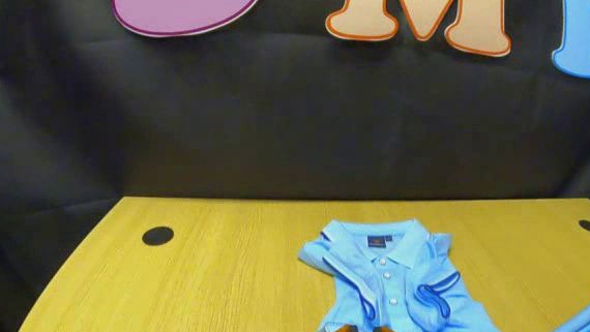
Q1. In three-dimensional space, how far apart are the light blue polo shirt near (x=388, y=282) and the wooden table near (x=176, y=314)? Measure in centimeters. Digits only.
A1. 26

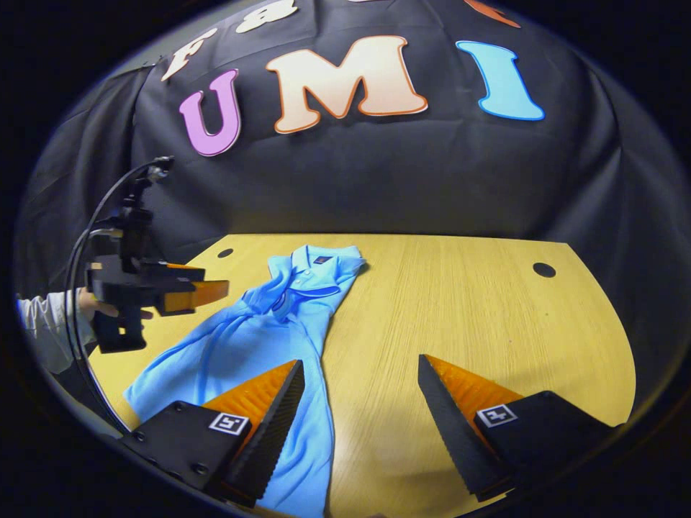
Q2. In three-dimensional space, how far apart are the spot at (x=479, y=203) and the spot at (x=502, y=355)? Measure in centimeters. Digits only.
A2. 38

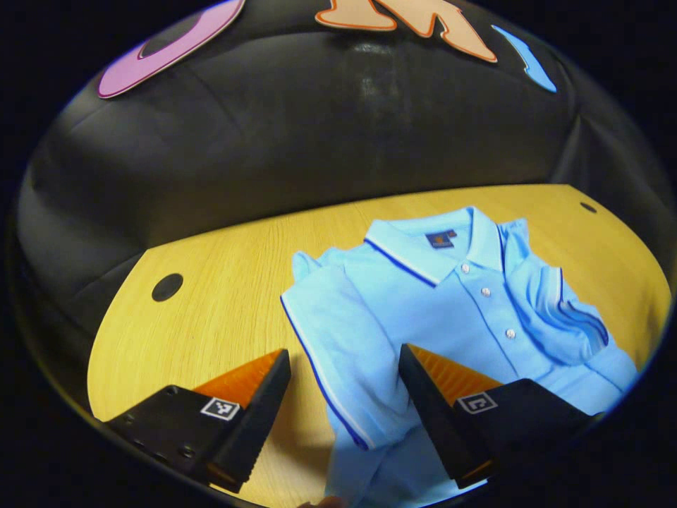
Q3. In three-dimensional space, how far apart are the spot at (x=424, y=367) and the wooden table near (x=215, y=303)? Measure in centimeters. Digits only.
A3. 20

